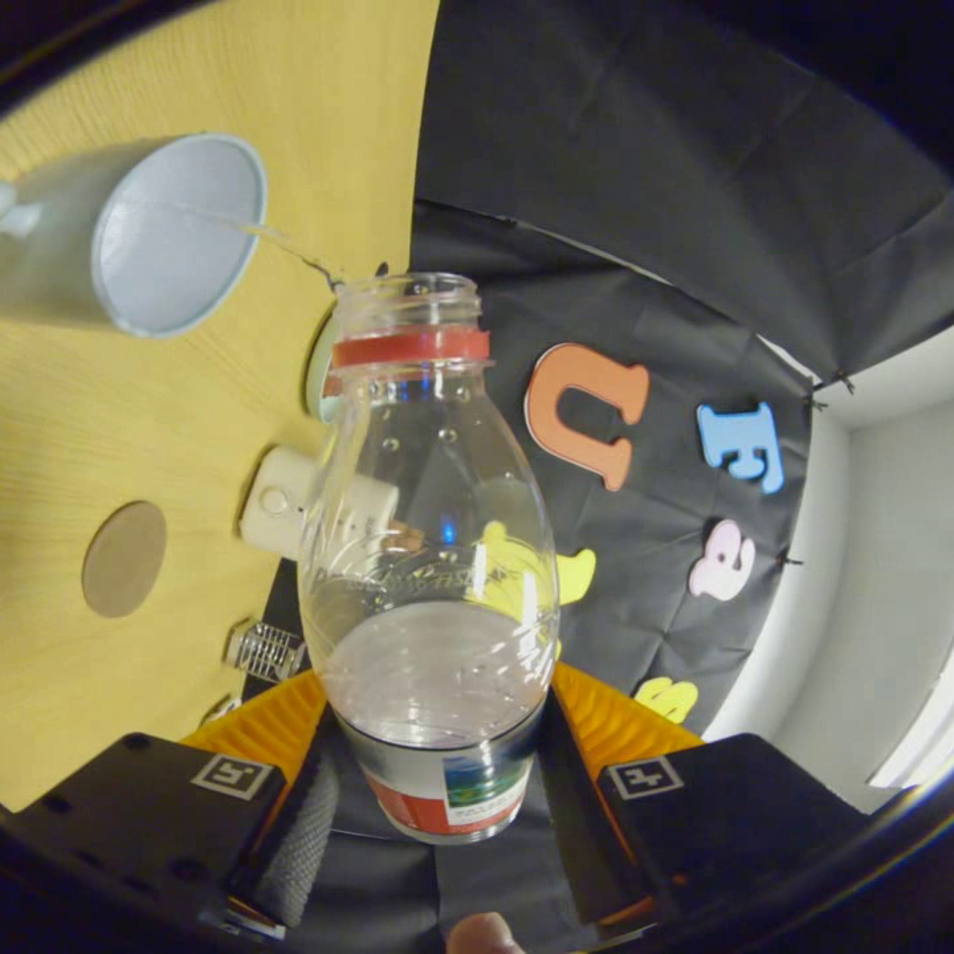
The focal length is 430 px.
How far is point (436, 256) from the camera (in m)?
0.887
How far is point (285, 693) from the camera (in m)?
0.111
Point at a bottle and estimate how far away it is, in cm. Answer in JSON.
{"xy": [429, 555], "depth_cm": 8.6}
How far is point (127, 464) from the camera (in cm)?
25.3
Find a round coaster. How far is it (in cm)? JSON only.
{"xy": [125, 558], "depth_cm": 26.7}
